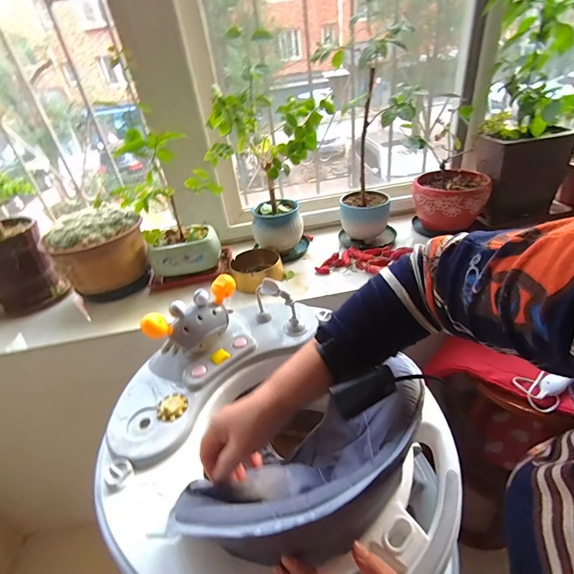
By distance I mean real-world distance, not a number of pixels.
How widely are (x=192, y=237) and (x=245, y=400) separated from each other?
64.2cm

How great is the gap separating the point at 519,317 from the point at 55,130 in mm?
1277

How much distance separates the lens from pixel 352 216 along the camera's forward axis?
0.963 meters

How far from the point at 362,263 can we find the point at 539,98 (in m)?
0.552

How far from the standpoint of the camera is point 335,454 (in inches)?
22.85

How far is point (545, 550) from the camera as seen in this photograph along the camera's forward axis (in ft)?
0.779

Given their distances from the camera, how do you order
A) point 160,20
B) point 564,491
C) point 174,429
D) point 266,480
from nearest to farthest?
point 564,491, point 266,480, point 174,429, point 160,20

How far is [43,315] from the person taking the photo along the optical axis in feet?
3.340

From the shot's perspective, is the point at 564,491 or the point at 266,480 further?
the point at 266,480

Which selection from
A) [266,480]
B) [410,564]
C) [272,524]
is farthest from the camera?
[266,480]

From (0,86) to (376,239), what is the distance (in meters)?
1.171

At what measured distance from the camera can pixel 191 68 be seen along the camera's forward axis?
2.797ft

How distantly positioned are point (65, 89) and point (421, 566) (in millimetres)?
1307

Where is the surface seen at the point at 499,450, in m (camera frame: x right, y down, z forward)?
(0.649, 0.501, 1.035)

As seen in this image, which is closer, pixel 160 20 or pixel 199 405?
pixel 199 405

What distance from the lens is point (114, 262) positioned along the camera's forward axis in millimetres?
877

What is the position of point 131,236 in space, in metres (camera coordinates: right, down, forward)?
(-0.405, -0.132, 0.882)

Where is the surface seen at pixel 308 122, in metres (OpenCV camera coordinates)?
(0.051, -0.384, 0.790)

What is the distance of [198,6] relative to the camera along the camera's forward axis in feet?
2.727

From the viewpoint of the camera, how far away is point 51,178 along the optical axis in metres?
1.091

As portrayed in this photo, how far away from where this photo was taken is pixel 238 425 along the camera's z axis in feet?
1.238

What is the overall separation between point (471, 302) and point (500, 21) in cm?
94.1
